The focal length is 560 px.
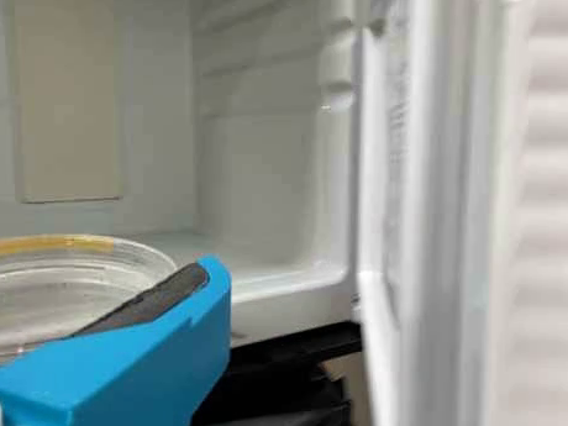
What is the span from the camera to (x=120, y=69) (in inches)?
21.30

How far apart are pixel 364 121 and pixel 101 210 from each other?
0.294m

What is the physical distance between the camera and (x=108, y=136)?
54.4 cm

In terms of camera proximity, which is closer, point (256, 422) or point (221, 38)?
point (256, 422)

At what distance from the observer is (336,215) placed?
41.3 cm

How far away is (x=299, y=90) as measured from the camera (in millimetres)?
439

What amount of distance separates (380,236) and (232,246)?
18.3 centimetres

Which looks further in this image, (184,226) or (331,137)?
(184,226)

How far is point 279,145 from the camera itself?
0.464m

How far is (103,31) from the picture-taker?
1.734 ft

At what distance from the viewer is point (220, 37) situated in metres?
0.527

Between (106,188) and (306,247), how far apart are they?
228mm

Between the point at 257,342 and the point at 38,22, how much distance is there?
35.2cm

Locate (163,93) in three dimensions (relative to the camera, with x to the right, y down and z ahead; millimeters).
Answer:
(-123, -122, 564)

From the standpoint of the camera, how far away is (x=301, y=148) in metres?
0.441

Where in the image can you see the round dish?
(26,304)

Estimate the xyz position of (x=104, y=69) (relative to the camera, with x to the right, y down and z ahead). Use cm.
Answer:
(-17.3, -13.8, 53.4)
